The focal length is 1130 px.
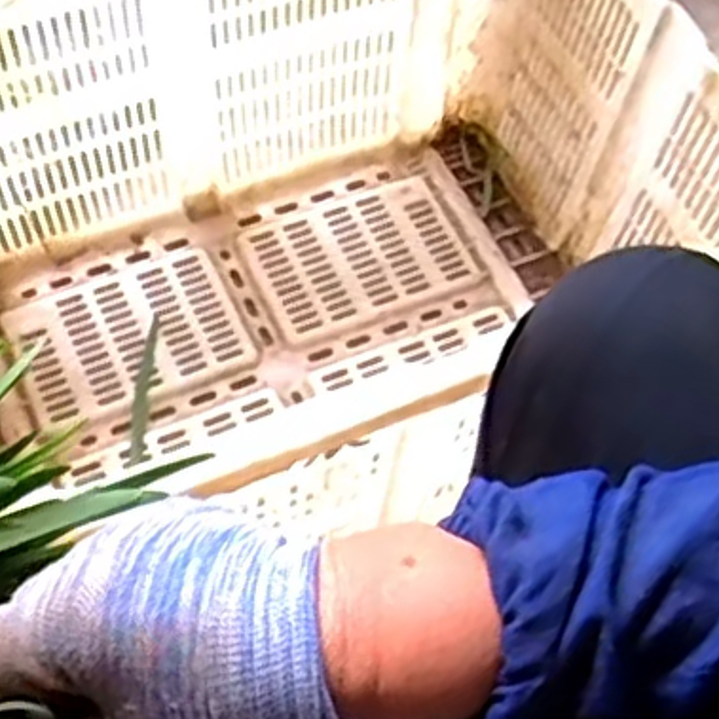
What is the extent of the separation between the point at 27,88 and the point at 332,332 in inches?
13.06

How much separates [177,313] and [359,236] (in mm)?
194

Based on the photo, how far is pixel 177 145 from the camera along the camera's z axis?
1047 millimetres

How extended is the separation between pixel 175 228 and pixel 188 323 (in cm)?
11.6

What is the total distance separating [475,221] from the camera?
1118mm

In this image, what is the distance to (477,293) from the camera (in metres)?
1.073

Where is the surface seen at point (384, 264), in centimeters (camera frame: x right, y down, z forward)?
(2.3, -8.9, 108.3)

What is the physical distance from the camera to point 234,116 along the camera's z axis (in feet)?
3.460

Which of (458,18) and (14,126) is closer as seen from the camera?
(14,126)

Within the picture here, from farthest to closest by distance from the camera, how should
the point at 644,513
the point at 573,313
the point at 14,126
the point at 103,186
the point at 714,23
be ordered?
the point at 103,186 > the point at 14,126 > the point at 714,23 > the point at 573,313 > the point at 644,513

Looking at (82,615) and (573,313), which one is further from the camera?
(573,313)

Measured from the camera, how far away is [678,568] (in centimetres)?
35.5

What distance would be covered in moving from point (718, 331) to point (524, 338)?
8.4 centimetres

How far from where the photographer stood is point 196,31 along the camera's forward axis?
3.123 feet

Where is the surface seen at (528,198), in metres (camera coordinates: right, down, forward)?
(0.165, -0.157, 1.125)

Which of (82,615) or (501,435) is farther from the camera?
(501,435)

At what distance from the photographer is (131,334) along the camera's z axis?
40.29 inches

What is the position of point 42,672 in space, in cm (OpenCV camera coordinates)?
(-9.3, 9.2, 32.6)

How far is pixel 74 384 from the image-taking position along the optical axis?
993 mm

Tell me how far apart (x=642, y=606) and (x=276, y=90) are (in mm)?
798

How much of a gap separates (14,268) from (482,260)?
0.440 meters

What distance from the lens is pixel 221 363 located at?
1.011 m

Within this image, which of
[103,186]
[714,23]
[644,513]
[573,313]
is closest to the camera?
[644,513]
